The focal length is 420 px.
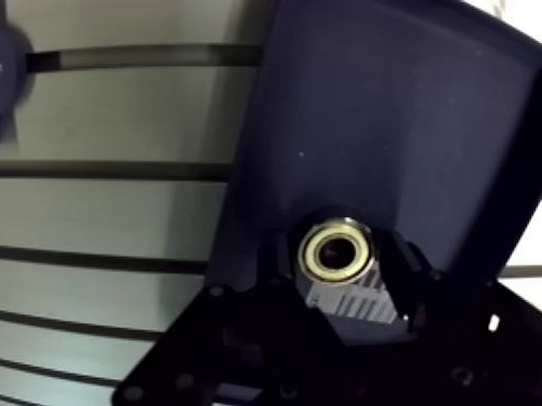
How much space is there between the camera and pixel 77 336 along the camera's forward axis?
0.722 feet

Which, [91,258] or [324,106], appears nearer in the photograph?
[324,106]

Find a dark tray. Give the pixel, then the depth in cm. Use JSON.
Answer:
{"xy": [405, 130], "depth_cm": 16.2}

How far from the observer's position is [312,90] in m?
0.155

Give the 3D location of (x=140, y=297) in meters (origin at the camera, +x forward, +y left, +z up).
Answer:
(0.206, 0.068, -0.049)

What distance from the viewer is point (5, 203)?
0.180m

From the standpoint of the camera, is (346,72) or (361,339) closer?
(346,72)

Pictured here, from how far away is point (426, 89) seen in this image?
15.4 cm

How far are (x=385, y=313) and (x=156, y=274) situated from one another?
0.388 ft

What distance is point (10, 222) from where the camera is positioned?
0.185 m

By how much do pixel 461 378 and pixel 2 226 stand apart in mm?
213

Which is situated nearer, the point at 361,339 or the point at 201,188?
the point at 201,188

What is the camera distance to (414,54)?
0.486 ft

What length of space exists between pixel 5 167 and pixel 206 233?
0.108 m

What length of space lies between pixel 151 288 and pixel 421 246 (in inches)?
5.29

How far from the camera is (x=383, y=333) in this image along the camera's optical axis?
0.689ft

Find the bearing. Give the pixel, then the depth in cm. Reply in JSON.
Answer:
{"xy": [339, 251], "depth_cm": 17.9}

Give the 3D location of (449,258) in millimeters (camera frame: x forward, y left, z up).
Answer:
(188, -87, -27)

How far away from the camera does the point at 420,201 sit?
0.176 m
